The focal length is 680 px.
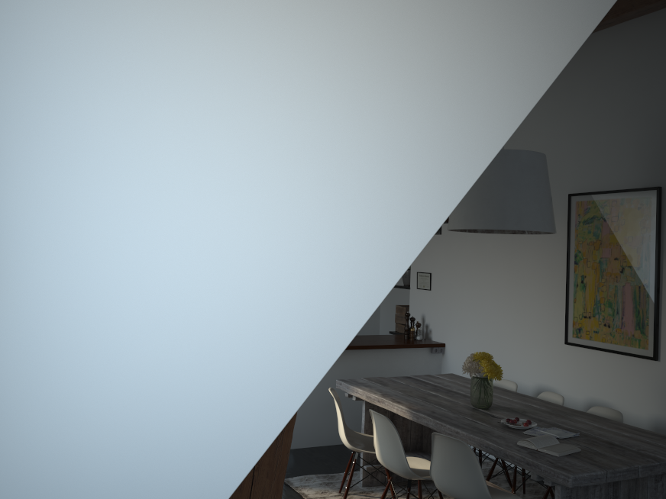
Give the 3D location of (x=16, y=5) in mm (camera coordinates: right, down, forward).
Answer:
(-469, -362, 984)

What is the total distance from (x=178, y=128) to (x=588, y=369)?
15.6 feet

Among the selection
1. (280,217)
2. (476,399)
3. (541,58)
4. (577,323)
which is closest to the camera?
(280,217)

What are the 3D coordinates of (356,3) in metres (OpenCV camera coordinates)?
(0.04, -0.46, 1.24)

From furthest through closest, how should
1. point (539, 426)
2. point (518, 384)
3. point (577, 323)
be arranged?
point (518, 384) > point (577, 323) > point (539, 426)

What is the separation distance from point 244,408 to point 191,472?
132 mm

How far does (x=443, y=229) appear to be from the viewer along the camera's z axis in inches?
271

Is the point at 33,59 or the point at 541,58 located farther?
the point at 541,58

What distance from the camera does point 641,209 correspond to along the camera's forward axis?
4.78 meters

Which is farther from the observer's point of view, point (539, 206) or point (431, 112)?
point (539, 206)

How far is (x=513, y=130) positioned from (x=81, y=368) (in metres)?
0.95

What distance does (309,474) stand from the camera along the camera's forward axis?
5.41 metres

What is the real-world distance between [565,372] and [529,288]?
76cm

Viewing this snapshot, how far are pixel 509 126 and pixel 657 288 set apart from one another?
12.3ft

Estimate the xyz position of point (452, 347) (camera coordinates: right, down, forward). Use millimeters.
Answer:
(1166, 958, 6676)

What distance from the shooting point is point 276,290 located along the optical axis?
1180 millimetres

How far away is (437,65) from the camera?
133 centimetres

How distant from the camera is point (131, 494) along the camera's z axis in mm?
1072

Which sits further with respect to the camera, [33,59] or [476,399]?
[476,399]

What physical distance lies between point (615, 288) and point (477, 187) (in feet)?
4.83

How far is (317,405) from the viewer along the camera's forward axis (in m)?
6.20

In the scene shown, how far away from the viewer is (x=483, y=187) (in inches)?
168

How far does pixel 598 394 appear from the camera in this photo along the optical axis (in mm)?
5097
